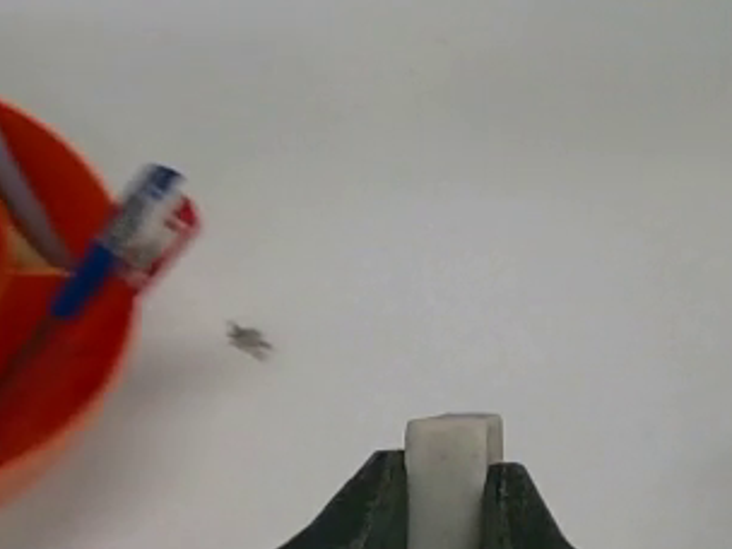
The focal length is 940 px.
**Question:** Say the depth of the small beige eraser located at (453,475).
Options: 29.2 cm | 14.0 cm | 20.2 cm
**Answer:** 14.0 cm

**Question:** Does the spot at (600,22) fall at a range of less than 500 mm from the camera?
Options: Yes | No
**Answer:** No

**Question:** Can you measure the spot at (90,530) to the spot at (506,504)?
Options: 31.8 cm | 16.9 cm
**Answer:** 31.8 cm

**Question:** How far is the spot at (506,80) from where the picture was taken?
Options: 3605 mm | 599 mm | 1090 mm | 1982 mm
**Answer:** 599 mm

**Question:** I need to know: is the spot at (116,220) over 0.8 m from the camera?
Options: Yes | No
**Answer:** No

